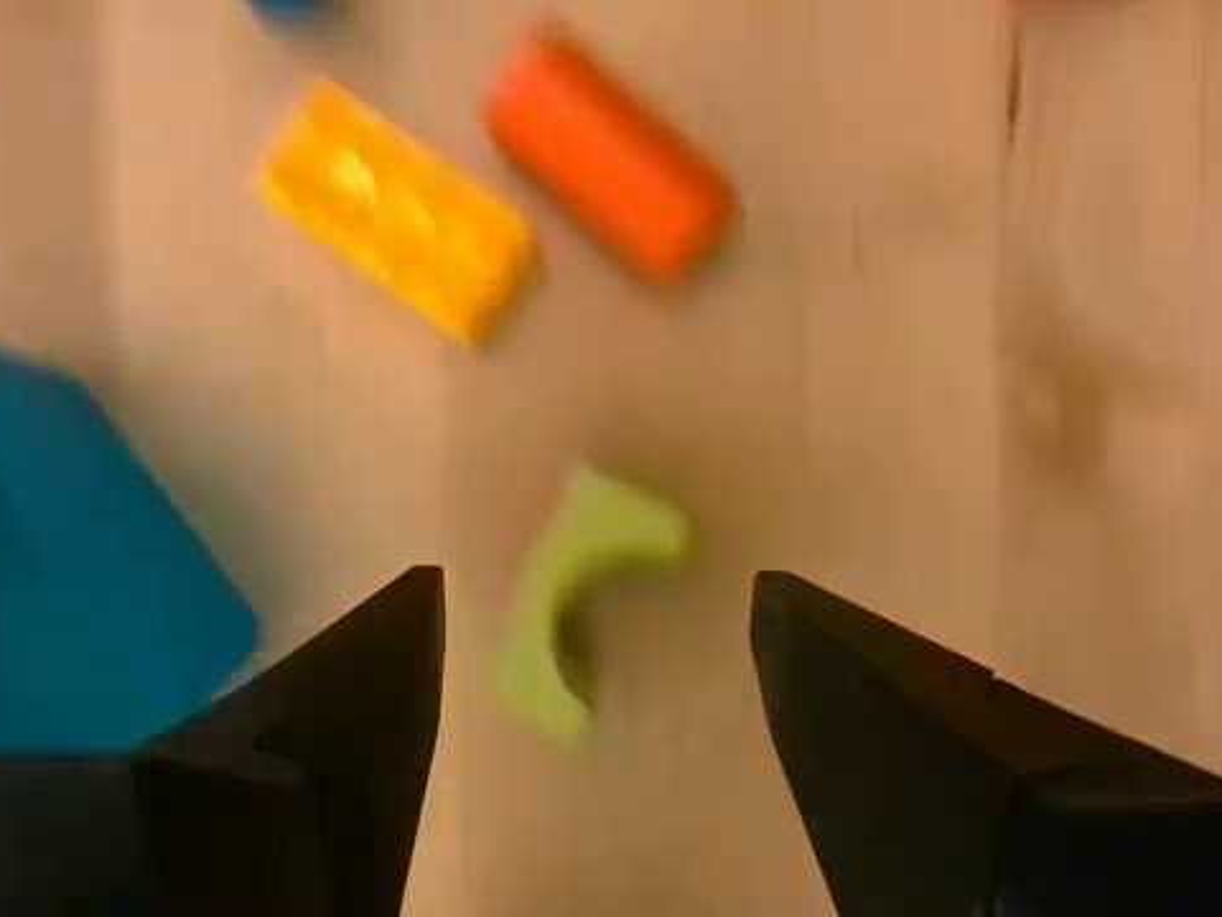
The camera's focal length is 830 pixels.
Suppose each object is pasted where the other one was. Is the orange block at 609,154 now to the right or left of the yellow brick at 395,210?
left
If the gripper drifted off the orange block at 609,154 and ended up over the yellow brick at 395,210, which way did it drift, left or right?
left
